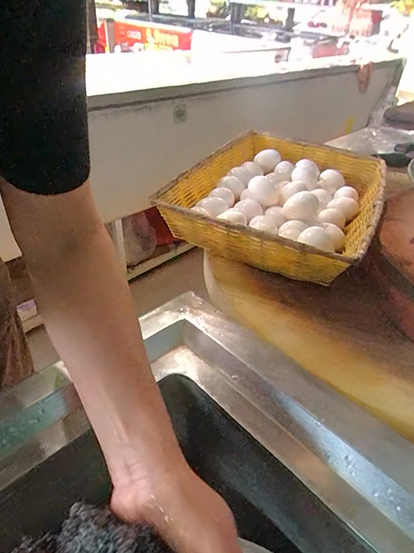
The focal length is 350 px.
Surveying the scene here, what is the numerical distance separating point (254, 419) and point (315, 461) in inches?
2.33

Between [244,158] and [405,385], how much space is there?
0.556 metres

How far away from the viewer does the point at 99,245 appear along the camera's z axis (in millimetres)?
310

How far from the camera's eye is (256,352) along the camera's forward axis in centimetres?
36.9

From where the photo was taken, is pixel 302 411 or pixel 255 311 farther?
pixel 255 311

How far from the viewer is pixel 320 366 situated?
36.4cm

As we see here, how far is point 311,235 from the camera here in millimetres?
446

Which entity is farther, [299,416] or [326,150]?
[326,150]

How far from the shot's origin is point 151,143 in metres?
1.465

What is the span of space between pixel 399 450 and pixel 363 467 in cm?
3.4

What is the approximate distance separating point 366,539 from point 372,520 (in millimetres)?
14

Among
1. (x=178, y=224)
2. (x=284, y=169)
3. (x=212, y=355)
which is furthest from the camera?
(x=284, y=169)

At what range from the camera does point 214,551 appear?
0.204 m

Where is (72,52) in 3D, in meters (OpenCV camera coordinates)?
(-0.093, -0.155, 0.246)

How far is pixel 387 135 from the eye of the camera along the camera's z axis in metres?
1.400

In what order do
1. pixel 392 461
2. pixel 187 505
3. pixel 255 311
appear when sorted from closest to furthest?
pixel 187 505
pixel 392 461
pixel 255 311

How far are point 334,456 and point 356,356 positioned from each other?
11.9 centimetres

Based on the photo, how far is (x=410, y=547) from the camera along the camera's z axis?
245 mm

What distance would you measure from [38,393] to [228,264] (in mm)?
281

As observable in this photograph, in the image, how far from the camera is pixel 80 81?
259mm

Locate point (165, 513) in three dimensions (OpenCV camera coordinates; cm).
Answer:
(-2.6, 14.6, 21.9)

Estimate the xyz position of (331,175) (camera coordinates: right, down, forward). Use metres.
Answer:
(0.242, -0.197, 0.692)

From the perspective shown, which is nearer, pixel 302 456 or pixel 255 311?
pixel 302 456
